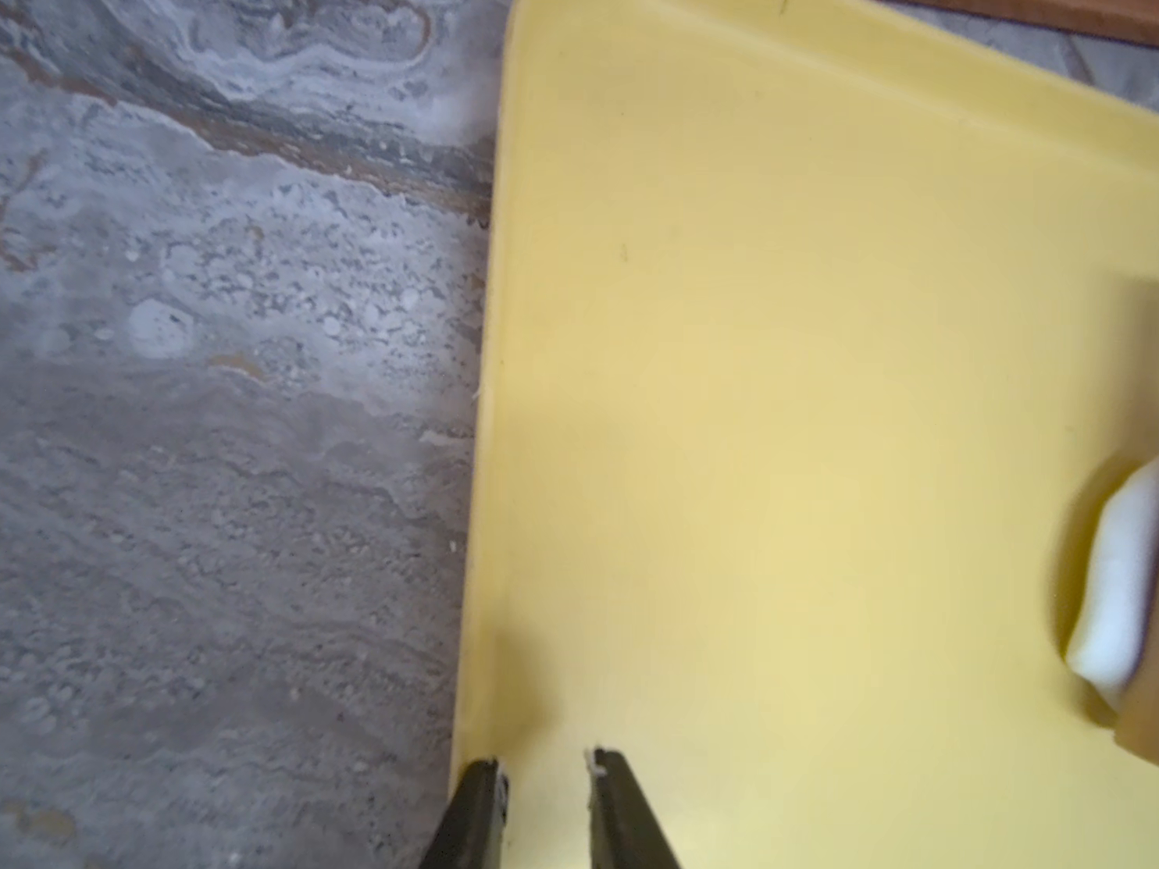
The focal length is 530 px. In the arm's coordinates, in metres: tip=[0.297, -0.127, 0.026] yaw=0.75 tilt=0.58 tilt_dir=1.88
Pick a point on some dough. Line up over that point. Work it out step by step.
Dough: pixel (1125, 582)
Spot straight below the gripper: (527, 744)
Error right in the image: about 0.160 m
Error up in the image: about 0.026 m
Image right, in the arm's axes = (cos(yaw), sin(yaw)) = (cos(0.75), sin(0.75)) = (0.732, 0.682)
Image up, in the arm's axes = (-sin(yaw), cos(yaw)) = (-0.682, 0.732)
Move = error right * image right + error up * image up = 0.160 * (0.732, 0.682) + 0.026 * (-0.682, 0.732) = (0.099, 0.128) m
Goal = tip + move = (0.297, -0.127) + (0.099, 0.128) = (0.396, 0.001) m
Distance to move = sqrt(0.099^2 + 0.128^2) = 0.162 m
Already lined up (within 0.02 m)? 0.162 >= 0.02, so no
